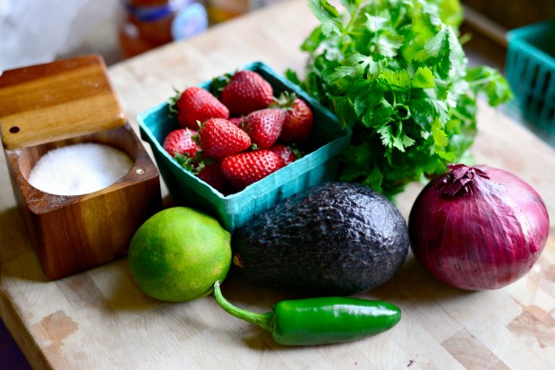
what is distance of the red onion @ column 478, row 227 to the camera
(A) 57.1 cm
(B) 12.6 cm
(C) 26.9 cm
A
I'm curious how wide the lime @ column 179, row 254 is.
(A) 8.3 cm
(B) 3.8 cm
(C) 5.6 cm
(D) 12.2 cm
C
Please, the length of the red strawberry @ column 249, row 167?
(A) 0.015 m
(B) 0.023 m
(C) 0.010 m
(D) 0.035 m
D
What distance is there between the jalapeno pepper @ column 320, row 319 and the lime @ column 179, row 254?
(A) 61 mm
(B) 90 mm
B
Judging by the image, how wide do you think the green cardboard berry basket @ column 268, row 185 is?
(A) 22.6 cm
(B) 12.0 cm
B
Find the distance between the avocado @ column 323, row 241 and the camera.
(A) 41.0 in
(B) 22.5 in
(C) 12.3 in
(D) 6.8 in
B
